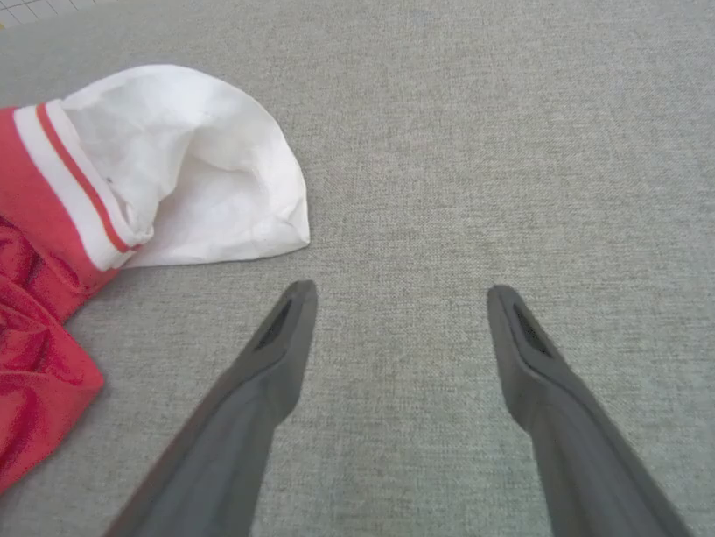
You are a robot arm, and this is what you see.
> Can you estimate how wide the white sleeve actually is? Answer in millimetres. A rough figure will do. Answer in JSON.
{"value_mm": 63}
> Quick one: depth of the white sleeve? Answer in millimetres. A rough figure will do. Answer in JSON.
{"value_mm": 168}
